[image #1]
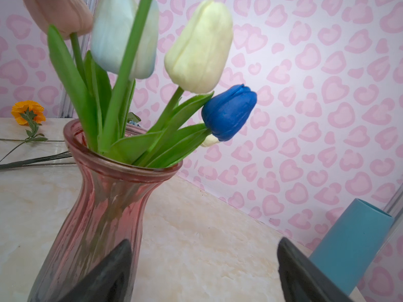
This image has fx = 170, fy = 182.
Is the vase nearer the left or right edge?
Right.
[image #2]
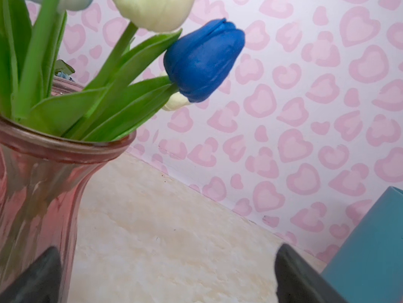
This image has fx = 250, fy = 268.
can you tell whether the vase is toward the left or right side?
Right.
